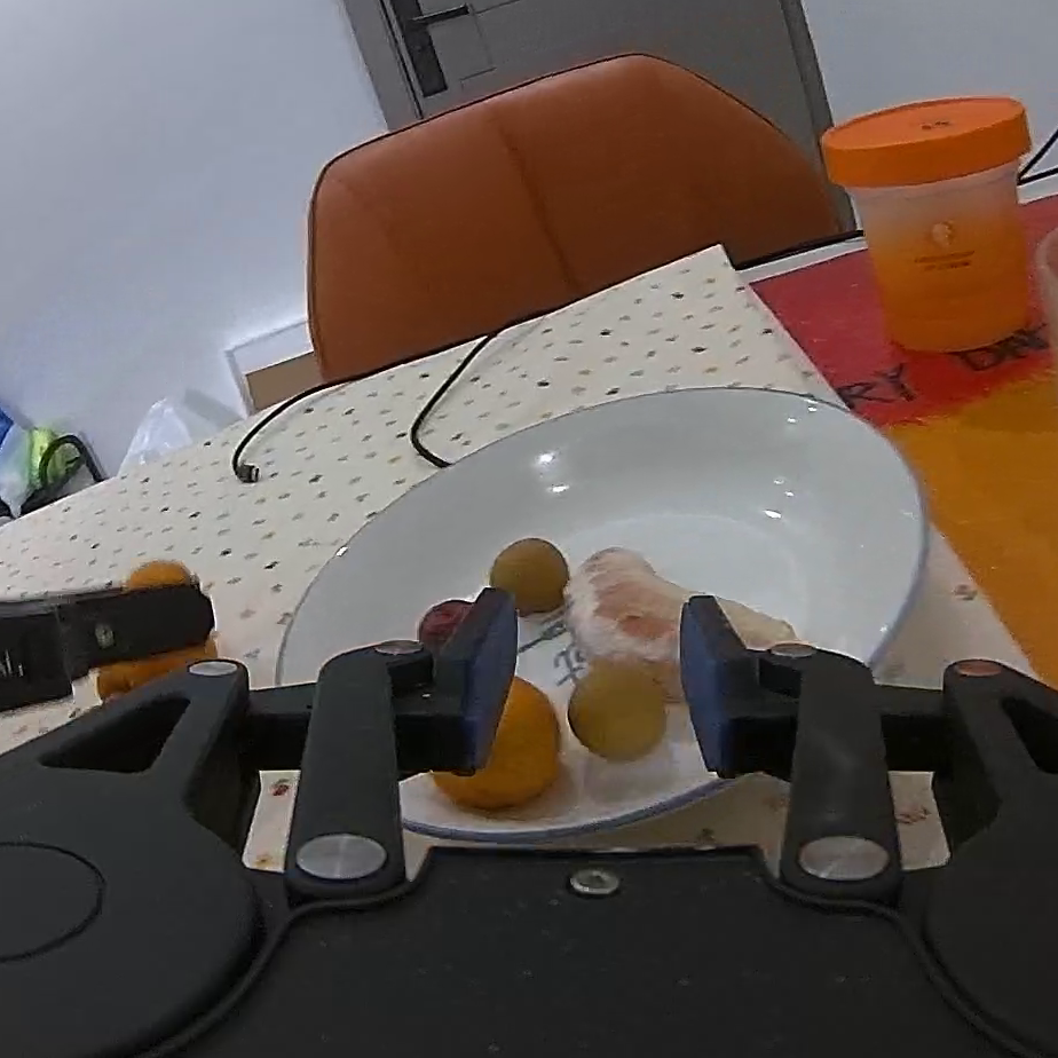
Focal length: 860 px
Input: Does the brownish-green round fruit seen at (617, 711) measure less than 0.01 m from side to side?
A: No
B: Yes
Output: A
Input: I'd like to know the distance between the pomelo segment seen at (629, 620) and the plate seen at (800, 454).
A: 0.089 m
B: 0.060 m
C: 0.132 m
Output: A
